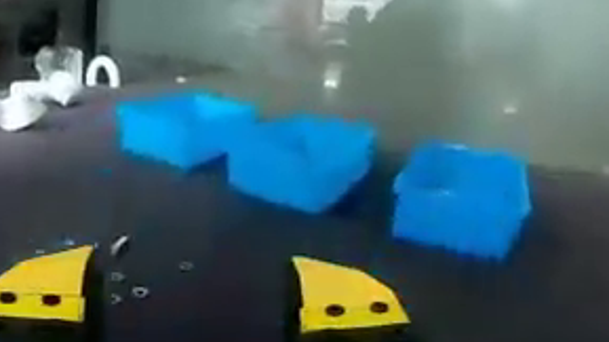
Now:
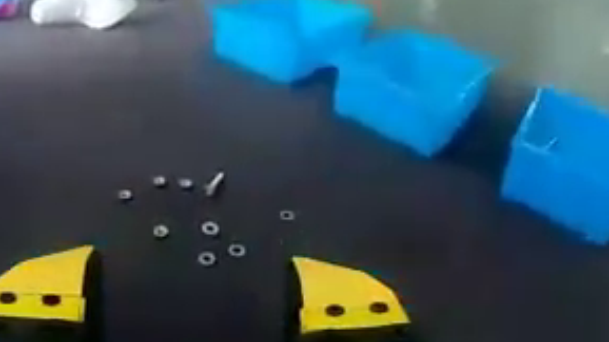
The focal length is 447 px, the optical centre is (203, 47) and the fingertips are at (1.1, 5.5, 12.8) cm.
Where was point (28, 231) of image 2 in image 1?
out of view
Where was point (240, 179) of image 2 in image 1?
[142, 241]
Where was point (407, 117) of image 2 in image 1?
[295, 183]
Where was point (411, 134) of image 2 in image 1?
[299, 197]
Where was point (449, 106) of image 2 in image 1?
[336, 170]
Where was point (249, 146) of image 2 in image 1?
[151, 217]
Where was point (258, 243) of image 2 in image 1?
[160, 286]
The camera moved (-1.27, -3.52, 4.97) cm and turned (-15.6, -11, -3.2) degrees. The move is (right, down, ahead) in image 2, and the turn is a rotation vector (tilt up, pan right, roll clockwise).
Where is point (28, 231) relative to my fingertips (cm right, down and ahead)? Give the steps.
Same point in image 1: out of view, so can't triangulate
Estimated depth ≈ 23.4 cm
Right of the camera ≈ -10.4 cm
Down from the camera ≈ 10.9 cm
From the fingertips = (right, down, depth) − fingertips = (-10.4, 10.9, 23.4) − (1.1, 5.5, 12.8) = (-11.5, 5.4, 10.6) cm
If I closed now, would that point be between the fingertips? no
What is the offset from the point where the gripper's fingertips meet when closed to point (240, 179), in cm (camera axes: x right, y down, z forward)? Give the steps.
Same point in image 1: (142, 241)
Lens distortion: too large to triangulate
Estimated depth ≈ 30.0 cm
Right of the camera ≈ 2.5 cm
Down from the camera ≈ 9.2 cm
From the fingertips = (right, down, depth) − fingertips = (2.5, 9.2, 30.0) − (1.1, 5.5, 12.8) = (1.4, 3.7, 17.2) cm
If I closed now, would that point be between the fingertips? no
